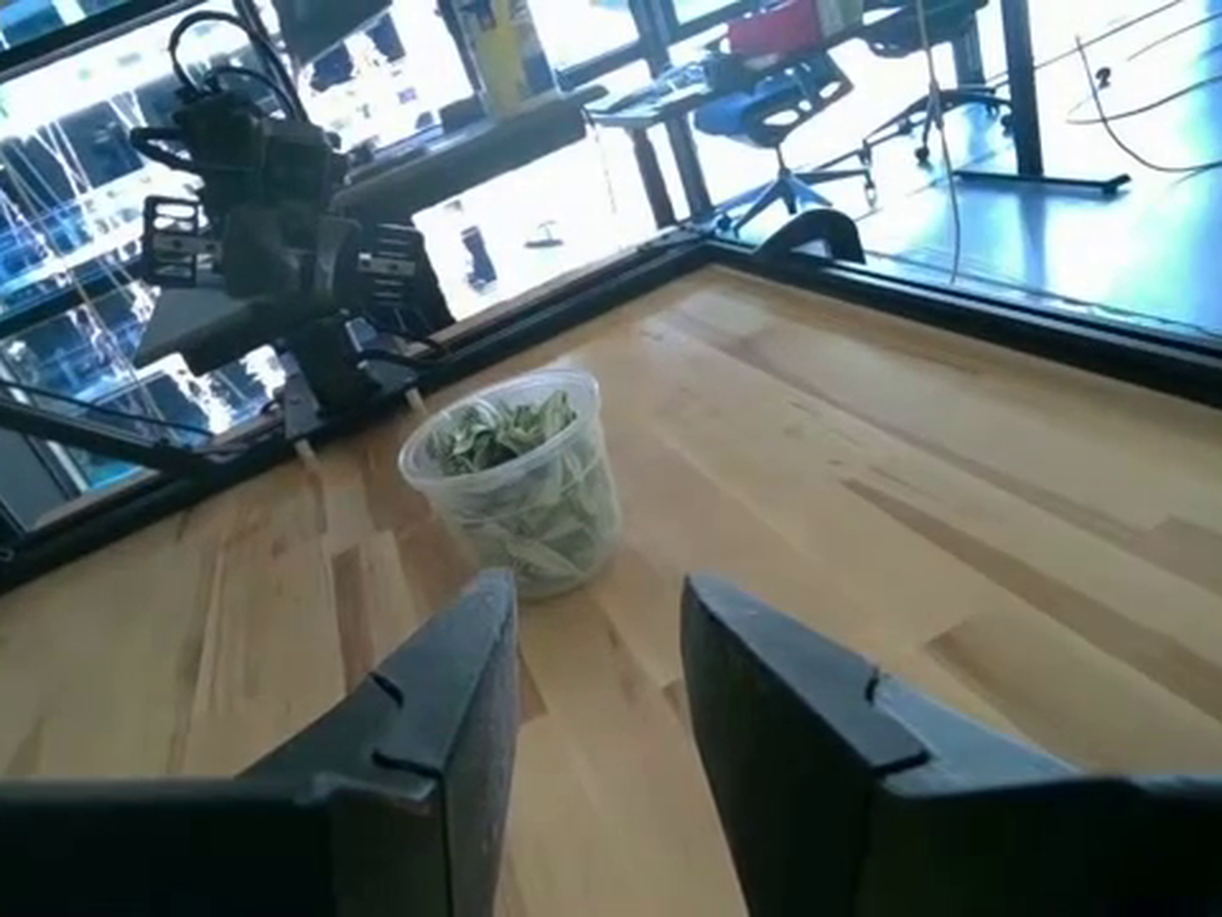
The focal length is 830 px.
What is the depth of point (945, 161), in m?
2.86
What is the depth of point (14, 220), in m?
2.64
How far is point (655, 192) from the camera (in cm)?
269.5
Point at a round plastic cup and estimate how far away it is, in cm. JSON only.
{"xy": [530, 510], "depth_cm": 38.8}
